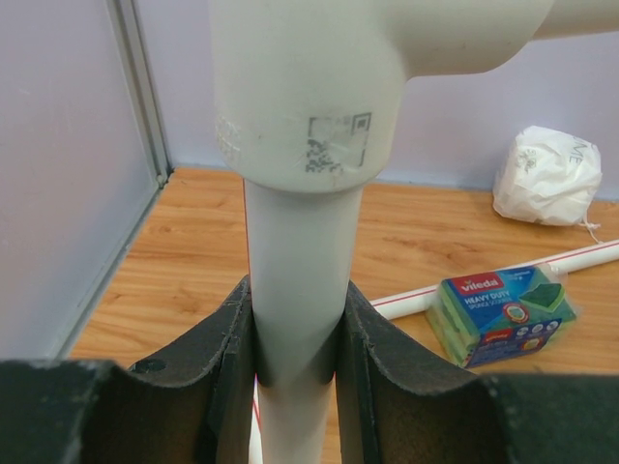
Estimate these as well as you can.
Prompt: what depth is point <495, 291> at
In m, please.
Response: 0.425 m

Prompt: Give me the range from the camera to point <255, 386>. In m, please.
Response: 0.125 m

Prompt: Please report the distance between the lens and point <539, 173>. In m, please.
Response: 0.539 m

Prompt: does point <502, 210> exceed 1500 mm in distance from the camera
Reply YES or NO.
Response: NO

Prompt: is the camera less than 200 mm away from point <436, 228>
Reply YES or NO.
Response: NO

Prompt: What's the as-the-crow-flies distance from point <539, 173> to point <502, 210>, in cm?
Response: 7.1 cm

